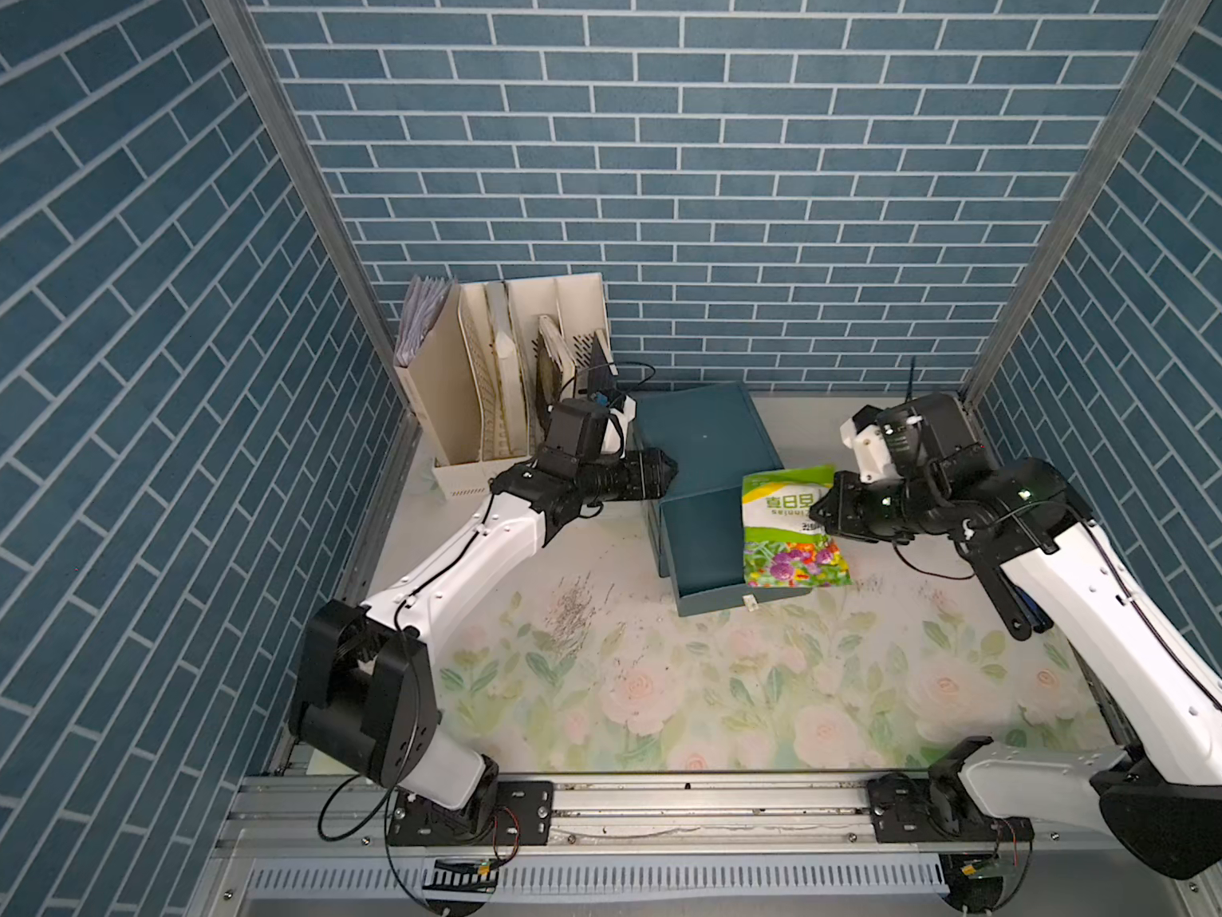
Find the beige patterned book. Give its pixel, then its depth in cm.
(556, 361), 98.6 cm
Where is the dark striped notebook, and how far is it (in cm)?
(587, 348), 117.5 cm
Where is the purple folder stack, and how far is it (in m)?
(424, 301), 0.951 m
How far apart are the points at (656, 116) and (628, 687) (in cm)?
83.1
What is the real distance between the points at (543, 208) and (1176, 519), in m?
1.01
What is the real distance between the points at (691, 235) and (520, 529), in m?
0.65
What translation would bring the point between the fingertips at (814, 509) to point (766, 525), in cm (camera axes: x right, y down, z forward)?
-5.9, 2.0, 0.3
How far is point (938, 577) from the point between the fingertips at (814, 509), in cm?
17.4
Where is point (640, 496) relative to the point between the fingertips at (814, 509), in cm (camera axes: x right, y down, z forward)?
-21.3, -1.3, 3.3
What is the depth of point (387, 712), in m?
0.43
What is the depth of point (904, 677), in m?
0.87
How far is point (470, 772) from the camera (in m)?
0.63
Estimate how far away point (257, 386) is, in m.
0.80
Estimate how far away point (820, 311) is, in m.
1.12
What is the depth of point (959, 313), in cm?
112.1
